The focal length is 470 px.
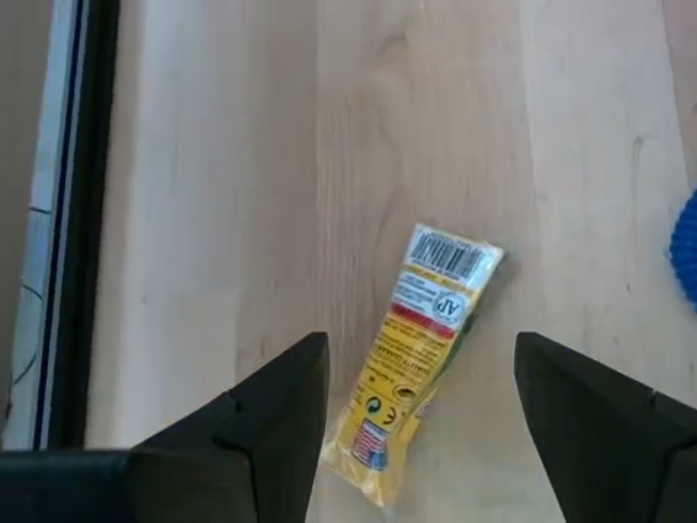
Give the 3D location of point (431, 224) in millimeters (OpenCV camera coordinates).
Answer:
(32, -14, 180)

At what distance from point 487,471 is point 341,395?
62 mm

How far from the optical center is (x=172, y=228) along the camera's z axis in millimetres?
256

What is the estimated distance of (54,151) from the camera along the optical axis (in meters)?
0.29

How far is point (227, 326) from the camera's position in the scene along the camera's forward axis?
0.23 meters

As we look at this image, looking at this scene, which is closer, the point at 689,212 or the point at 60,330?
the point at 689,212

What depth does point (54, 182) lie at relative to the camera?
28.8 centimetres

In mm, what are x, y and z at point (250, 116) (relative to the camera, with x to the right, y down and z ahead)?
(-49, -72, 239)

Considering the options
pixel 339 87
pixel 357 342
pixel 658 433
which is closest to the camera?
pixel 658 433

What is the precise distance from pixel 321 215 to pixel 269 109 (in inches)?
2.58

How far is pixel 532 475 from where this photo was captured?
14.9cm

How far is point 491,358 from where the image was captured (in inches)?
6.36

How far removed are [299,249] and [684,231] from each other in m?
0.14

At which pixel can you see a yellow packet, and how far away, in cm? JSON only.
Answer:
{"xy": [414, 356], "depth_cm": 15.2}

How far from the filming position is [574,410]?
78 mm

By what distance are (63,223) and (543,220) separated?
0.26 meters

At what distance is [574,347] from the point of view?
0.487 ft

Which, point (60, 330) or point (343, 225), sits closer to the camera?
point (343, 225)
